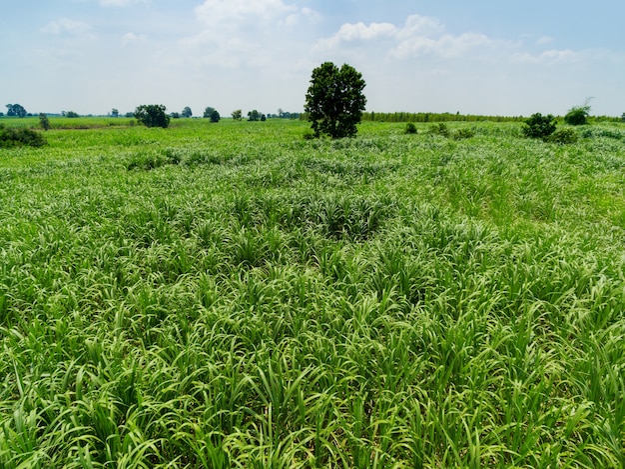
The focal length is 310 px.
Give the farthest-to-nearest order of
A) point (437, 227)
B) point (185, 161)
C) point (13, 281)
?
1. point (185, 161)
2. point (437, 227)
3. point (13, 281)

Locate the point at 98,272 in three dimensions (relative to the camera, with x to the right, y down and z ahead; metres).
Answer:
(-2.74, 0.49, 4.02)

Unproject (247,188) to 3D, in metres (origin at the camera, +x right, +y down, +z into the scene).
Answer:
(-1.69, -1.19, 8.12)

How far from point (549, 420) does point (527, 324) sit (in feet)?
3.48

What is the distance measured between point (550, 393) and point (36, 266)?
19.5 ft

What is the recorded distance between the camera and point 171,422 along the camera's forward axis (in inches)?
83.5

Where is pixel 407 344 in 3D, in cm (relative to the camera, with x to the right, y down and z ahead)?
(80, 92, 264)

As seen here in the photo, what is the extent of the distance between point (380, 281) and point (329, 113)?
69.7ft

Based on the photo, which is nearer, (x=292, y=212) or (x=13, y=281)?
(x=13, y=281)

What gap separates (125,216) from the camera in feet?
19.5

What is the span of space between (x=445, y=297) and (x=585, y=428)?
1392 mm

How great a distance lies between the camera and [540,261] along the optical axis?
12.9 ft

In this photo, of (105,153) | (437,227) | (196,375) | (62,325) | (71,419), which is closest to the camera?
(71,419)

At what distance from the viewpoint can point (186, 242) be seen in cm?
500

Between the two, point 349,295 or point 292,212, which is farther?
point 292,212

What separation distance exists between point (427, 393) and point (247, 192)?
18.7 ft

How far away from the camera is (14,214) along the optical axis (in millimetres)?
6305

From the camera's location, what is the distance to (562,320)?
3.17 m

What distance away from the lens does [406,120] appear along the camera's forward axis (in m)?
59.7

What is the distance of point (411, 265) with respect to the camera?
378cm

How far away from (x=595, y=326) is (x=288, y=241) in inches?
146

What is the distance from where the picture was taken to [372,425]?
2064mm

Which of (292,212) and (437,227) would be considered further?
(292,212)
